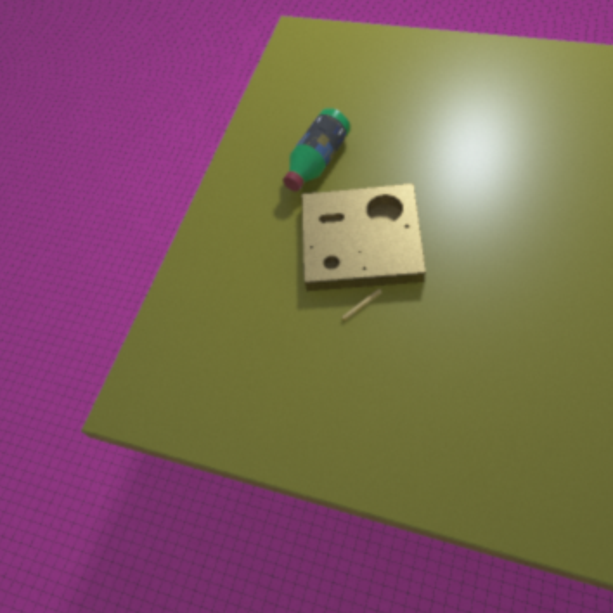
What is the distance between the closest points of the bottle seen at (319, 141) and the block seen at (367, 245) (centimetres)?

1.2 cm

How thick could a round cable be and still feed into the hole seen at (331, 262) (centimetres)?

2.4 cm

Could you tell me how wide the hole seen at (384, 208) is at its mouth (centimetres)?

5.5 cm

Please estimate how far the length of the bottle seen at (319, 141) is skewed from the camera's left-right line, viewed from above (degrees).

60 deg

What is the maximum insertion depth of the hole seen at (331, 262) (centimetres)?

1.6 cm

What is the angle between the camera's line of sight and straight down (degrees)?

31 deg

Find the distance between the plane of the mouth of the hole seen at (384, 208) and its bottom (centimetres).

2.4 cm

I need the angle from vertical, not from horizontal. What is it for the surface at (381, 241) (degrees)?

90 deg

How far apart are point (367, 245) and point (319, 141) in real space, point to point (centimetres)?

19.3 cm

